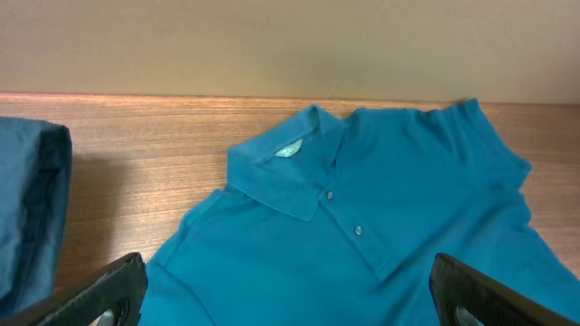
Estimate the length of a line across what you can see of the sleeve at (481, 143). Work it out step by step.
Actual size ≈ 20.4 cm
Edge pixels: (424, 111), (528, 170)
Size in pixels = sqrt((528 - 424)^2 + (170 - 111)^2) = 120 px
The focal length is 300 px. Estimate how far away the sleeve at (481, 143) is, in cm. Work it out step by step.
Distance from the camera = focal length * actual size / size in pixels = 300 * 20.4 / 120 = 51.0 cm
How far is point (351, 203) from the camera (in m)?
0.412
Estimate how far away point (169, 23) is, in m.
0.314
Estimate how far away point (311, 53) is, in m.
0.385
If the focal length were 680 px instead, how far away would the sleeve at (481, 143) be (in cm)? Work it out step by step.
Distance from the camera = focal length * actual size / size in pixels = 680 * 20.4 / 120 = 115.6 cm
